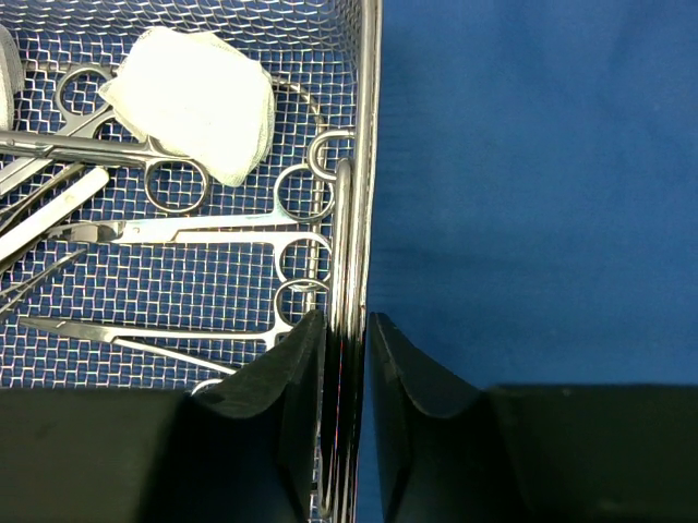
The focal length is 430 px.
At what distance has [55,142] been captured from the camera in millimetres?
178

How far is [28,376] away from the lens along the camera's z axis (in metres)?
0.184

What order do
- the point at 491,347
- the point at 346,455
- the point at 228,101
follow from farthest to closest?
the point at 491,347 → the point at 228,101 → the point at 346,455

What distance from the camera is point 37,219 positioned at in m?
0.181

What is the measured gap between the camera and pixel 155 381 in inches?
7.18

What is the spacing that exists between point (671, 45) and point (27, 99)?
0.958 feet

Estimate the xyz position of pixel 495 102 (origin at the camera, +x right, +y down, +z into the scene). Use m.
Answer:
(0.068, -0.072, 0.196)

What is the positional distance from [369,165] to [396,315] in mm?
89

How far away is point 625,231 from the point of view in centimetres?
19.3

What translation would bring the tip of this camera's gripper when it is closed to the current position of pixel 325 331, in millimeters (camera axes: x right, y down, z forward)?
(-3, 2, -28)

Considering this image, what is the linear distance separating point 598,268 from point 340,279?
136 millimetres

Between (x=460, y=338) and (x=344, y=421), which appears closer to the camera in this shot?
(x=344, y=421)

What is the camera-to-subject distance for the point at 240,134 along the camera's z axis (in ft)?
0.566

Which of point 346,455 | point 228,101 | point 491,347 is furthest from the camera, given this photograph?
point 491,347

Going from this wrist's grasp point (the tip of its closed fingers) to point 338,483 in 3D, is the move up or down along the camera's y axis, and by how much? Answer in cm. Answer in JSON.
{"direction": "down", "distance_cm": 4.1}

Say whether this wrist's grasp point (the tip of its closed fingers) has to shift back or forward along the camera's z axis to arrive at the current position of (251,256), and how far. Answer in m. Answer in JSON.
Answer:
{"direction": "forward", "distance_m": 0.033}

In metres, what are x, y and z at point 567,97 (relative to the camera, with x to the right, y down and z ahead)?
(0.102, -0.075, 0.196)

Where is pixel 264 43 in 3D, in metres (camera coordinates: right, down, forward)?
(-0.036, -0.094, 0.185)

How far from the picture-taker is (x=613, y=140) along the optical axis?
0.640 ft

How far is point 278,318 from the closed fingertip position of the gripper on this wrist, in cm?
4.1

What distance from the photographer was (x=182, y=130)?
0.172 meters

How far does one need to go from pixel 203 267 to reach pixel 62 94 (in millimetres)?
99

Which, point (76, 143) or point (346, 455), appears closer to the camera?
point (346, 455)

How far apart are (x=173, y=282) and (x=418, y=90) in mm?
139

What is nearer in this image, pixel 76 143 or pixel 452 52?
pixel 76 143

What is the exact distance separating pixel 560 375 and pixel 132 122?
212 mm

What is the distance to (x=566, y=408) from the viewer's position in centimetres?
3.2
